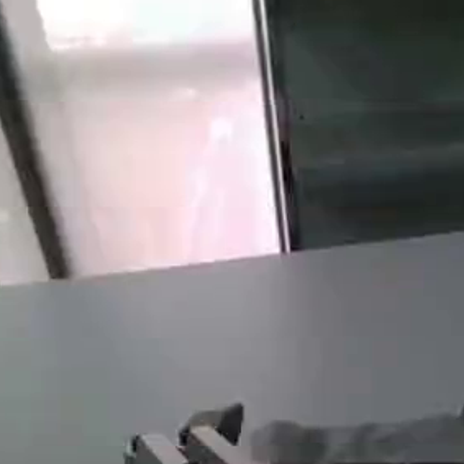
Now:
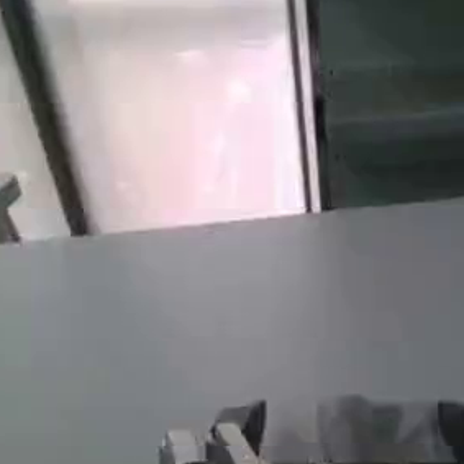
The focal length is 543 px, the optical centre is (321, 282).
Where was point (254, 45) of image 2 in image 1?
[231, 91]
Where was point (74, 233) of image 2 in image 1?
[52, 274]
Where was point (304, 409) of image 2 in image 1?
[249, 435]
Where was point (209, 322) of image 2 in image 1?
[168, 358]
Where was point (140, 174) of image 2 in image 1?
[118, 215]
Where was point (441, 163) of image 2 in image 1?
[411, 200]
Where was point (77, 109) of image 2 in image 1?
[57, 153]
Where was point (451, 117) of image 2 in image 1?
[414, 158]
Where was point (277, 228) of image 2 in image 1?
[238, 269]
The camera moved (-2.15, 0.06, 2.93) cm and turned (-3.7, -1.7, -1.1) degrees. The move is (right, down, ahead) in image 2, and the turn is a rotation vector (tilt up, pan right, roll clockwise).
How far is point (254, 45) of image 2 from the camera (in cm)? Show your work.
Match in image 1: (231, 91)
Lens distortion: small
Without the rotation = (231, 91) rotated by (3.7, 1.7, 1.1) degrees = (250, 50)
Parallax in y = 50 − 45 = 5 px, too small to triangulate
Depth ≈ 140.5 cm
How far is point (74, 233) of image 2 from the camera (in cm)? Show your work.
Match in image 1: (52, 274)
Lens distortion: small
Without the rotation = (52, 274) rotated by (3.7, 1.7, 1.1) degrees = (71, 234)
Parallax in x = 71 − 74 = -3 px, too small to triangulate
Depth ≈ 163.8 cm
